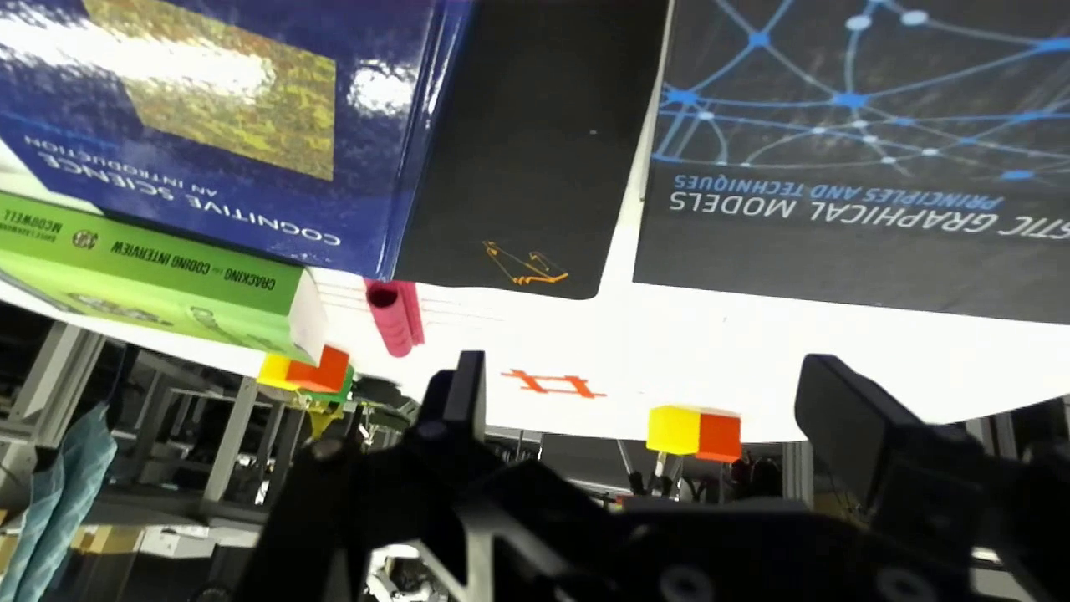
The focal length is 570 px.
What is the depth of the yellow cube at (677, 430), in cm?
70.4
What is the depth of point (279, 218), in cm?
29.3
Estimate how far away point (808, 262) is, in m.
0.231
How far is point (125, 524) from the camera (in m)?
2.598
